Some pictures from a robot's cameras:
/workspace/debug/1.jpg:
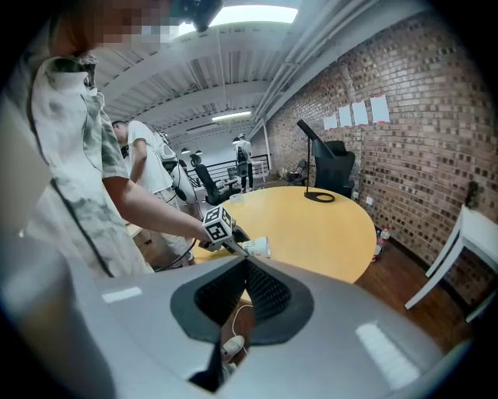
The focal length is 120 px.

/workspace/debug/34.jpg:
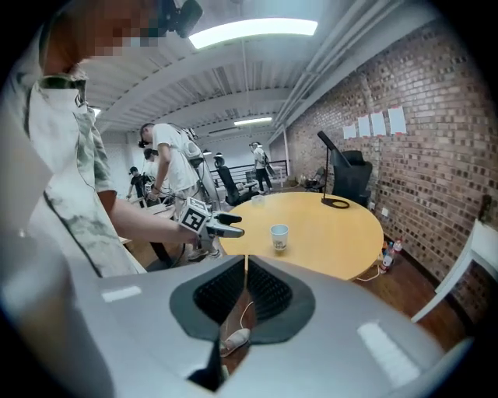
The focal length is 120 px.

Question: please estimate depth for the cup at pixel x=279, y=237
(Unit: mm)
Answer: 417 millimeters

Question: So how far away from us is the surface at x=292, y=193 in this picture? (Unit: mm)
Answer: 1095 millimeters

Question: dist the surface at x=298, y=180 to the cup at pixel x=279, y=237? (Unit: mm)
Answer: 3961 millimeters

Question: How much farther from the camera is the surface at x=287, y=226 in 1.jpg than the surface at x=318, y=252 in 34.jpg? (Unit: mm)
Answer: 139 millimeters

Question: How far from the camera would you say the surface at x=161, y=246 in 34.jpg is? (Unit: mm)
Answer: 1051 millimeters

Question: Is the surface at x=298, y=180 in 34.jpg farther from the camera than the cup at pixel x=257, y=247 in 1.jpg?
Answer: yes

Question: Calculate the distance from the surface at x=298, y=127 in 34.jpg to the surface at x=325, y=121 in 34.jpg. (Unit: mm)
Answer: 1387 millimeters

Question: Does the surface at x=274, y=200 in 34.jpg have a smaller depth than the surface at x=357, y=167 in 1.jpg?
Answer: yes

